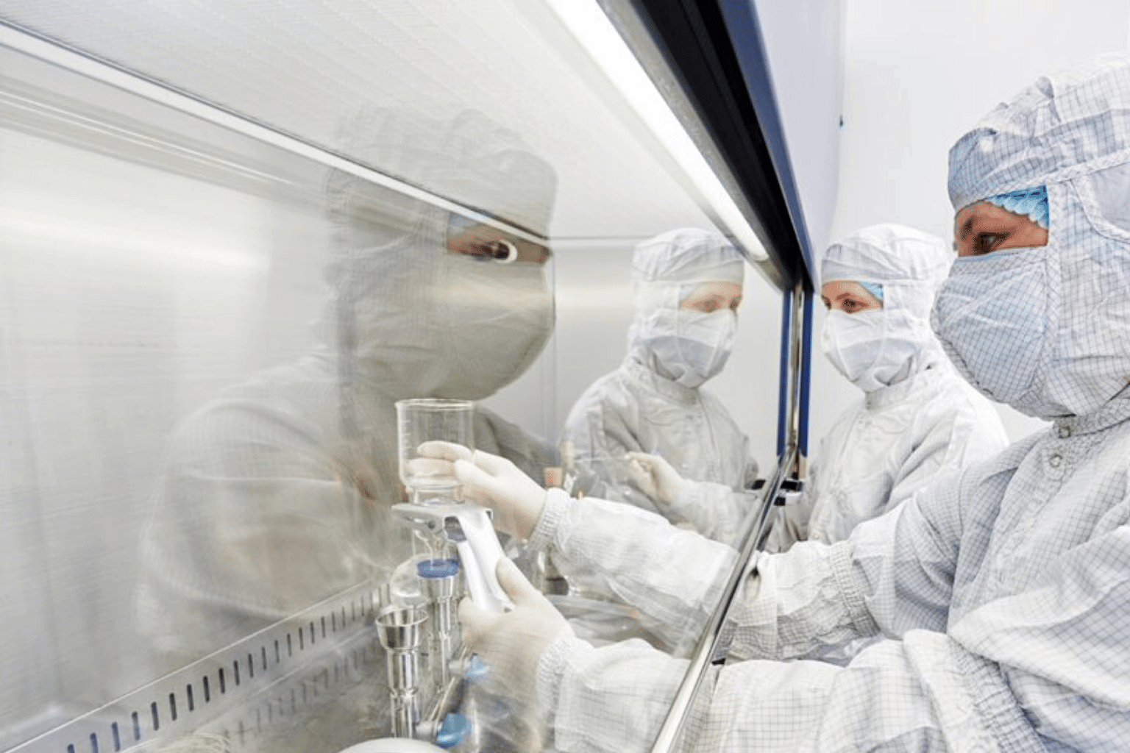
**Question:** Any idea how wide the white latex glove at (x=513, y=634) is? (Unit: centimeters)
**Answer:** 9.2 cm

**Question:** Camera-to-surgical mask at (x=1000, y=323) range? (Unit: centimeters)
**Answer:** 64.9 cm

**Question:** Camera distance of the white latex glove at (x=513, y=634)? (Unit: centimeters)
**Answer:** 49.4 cm

